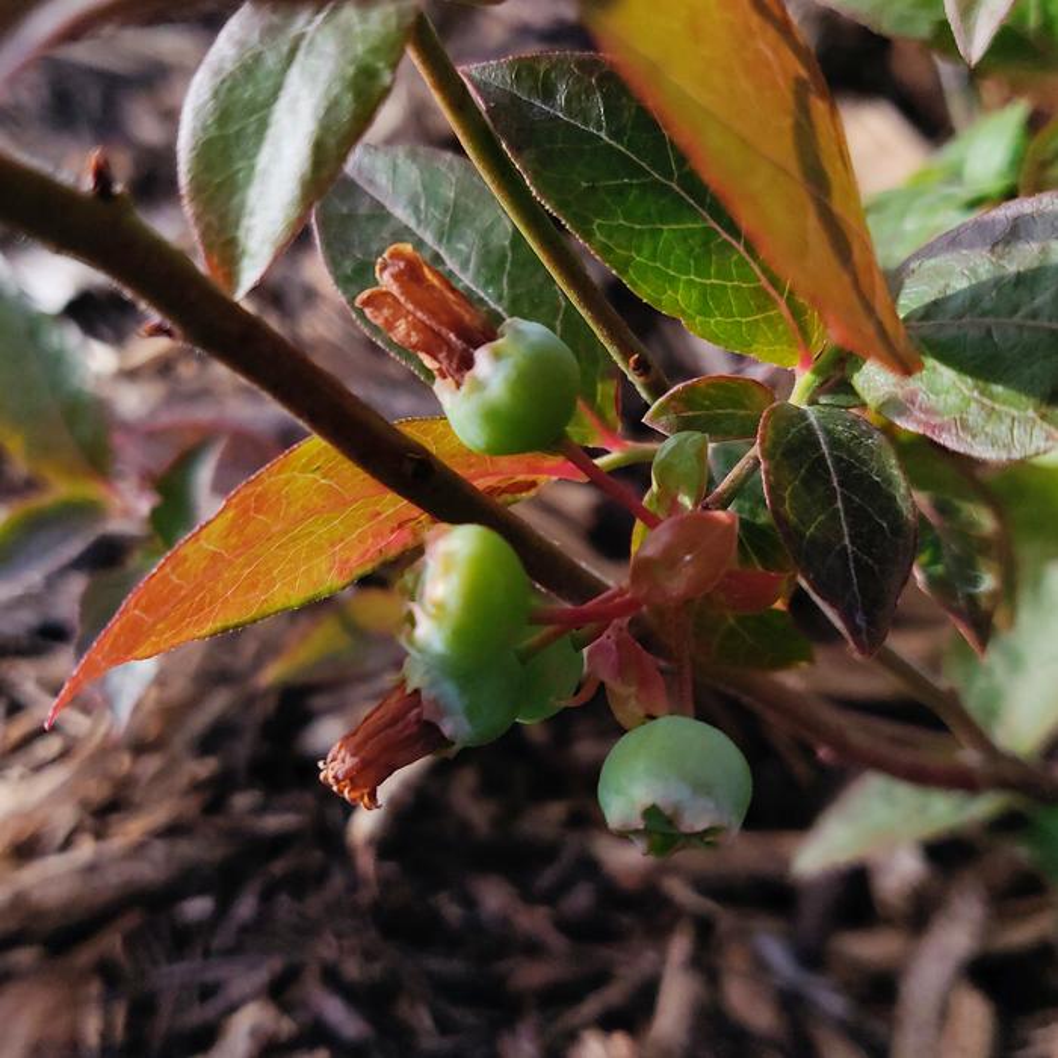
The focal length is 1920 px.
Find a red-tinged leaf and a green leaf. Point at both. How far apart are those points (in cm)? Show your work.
Red-tinged leaf: at (287, 546), depth ≈ 11.6 cm
Green leaf: at (638, 203), depth ≈ 11.8 cm
Gap across the image ≈ 3.0 cm
Depth gap = 11.8 - 11.6 = 0.2 cm
Straight-line distance = √(gap across the image² + depth gap²) = √(3.0² + 0.2²) = 3.0 cm
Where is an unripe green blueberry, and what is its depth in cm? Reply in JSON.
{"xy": [674, 785], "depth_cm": 10.3}
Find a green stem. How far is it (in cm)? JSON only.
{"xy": [529, 212], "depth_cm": 11.7}
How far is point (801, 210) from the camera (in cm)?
9.3
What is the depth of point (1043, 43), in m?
0.145
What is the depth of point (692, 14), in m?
0.090
